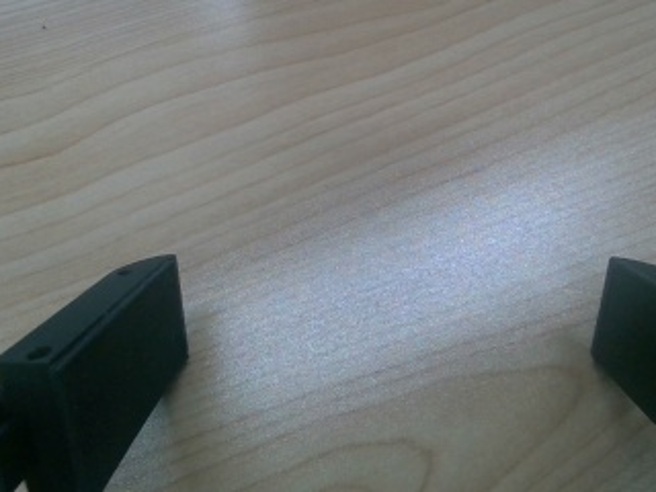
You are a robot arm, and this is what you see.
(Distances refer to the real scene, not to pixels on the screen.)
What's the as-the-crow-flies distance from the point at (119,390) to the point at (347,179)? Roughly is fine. 77 millimeters.
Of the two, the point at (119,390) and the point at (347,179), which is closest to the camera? The point at (119,390).
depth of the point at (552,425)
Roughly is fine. 93 millimeters.
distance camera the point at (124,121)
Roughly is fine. 135 millimeters.
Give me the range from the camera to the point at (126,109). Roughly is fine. 138 millimeters.
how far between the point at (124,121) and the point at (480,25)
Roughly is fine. 121 millimeters.
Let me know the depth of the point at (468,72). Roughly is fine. 140 millimeters.
